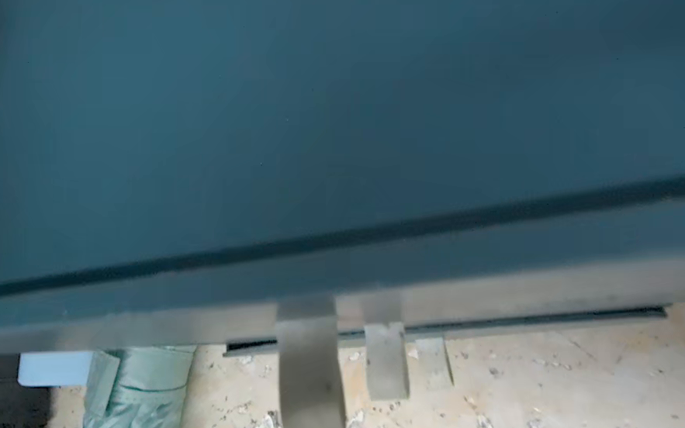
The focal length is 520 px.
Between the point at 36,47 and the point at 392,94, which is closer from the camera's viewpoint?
the point at 392,94

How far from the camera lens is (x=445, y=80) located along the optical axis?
0.232 feet

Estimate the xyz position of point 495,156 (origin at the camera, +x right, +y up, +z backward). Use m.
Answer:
(0.019, 0.007, -0.067)

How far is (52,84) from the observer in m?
0.092

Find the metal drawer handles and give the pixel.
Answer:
[308,376]

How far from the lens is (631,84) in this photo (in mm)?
64

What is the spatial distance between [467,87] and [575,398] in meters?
0.234

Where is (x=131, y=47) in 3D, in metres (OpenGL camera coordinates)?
(-0.038, 0.028, -0.089)

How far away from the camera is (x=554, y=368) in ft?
0.875

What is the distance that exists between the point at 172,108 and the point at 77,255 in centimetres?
2.8

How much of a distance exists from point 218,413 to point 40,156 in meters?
0.255

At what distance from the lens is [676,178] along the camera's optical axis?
6.1 centimetres

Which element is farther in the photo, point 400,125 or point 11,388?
point 11,388

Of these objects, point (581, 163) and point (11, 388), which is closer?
point (581, 163)

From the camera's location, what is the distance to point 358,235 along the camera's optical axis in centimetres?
7.0

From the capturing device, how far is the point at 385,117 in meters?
0.072

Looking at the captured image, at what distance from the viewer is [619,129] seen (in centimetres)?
6.3
